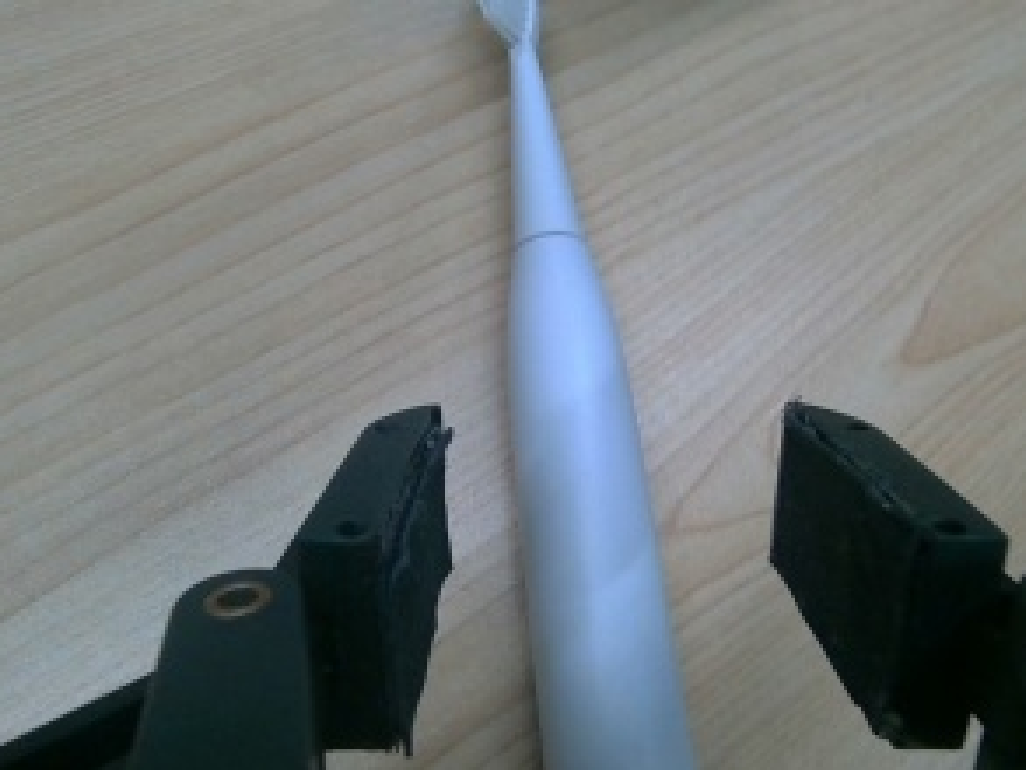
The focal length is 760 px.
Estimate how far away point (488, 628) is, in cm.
14.4
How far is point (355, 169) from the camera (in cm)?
17.7
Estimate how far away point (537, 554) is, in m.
0.139
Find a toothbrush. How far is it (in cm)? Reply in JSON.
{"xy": [579, 456], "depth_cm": 14.1}
